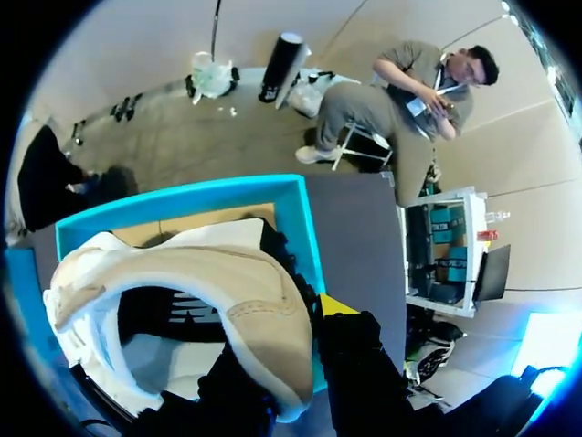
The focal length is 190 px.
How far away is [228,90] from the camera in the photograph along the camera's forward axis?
44.75 inches

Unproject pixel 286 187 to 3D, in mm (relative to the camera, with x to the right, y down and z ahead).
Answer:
(-6, -40, 248)

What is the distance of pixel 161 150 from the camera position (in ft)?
3.180

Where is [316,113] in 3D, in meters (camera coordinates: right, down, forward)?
(0.176, -0.772, 1.260)

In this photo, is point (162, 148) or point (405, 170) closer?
point (405, 170)

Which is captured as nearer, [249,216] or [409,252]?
[249,216]

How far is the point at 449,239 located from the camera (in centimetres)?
93.1

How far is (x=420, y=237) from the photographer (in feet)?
3.781

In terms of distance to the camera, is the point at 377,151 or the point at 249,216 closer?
the point at 249,216

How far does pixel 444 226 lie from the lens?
3.186 ft

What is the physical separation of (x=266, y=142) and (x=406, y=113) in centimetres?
87.1

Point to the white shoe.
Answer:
[182,273]

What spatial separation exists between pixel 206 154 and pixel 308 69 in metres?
1.123

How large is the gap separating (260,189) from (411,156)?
0.941m

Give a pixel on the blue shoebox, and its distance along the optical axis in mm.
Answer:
[301,219], 227 mm

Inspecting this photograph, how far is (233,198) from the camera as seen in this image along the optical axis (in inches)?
10.10

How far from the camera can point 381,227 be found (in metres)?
0.426

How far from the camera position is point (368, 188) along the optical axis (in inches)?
16.88

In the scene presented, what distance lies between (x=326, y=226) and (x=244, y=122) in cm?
109.0
